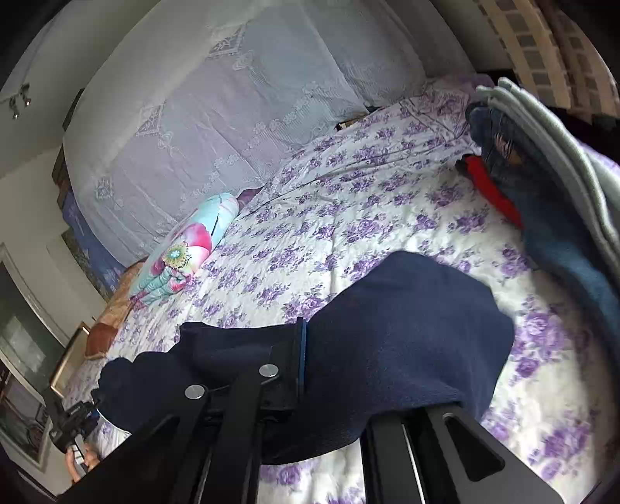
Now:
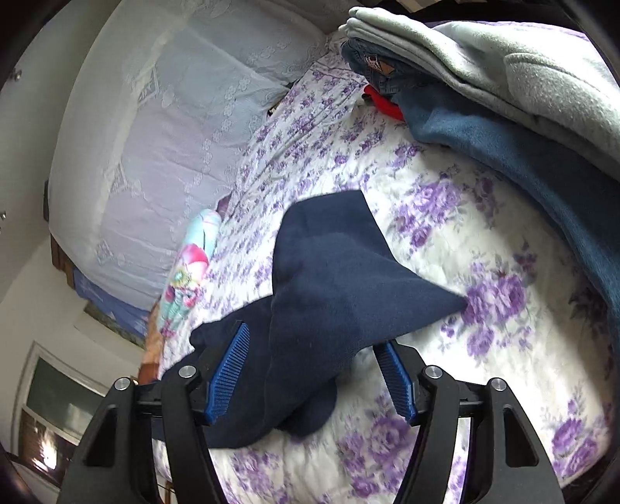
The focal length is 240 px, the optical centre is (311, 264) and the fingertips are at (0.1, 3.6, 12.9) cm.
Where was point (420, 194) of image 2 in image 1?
[532, 322]
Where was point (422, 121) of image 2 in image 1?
[548, 243]
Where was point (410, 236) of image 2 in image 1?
[517, 363]
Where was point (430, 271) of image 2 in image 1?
[529, 405]
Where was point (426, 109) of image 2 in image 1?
[554, 234]
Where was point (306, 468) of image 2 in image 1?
out of view
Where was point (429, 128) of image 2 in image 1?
[559, 260]
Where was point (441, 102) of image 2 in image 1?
[573, 238]
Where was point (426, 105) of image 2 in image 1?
[556, 230]
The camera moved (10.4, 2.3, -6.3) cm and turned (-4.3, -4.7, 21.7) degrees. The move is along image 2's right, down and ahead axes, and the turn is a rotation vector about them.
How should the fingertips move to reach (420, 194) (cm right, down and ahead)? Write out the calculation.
Same point in image 1: (532, 322)
Lens distortion: too large to triangulate
Estimated depth ≈ 17.5 cm
Right of the camera ≈ 8.9 cm
Down from the camera ≈ -5.7 cm
From the fingertips = (right, down, depth) − fingertips = (8.9, -5.7, 17.5) − (0.1, 3.6, 12.9) = (8.8, -9.3, 4.6) cm
Between the fingers? no
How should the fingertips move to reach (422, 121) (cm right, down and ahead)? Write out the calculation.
Same point in image 1: (548, 243)
Lens distortion: too large to triangulate
Estimated depth ≈ 17.5 cm
Right of the camera ≈ 10.3 cm
Down from the camera ≈ -13.3 cm
From the fingertips = (right, down, depth) − fingertips = (10.3, -13.3, 17.5) − (0.1, 3.6, 12.9) = (10.2, -16.9, 4.6) cm
Between the fingers? no
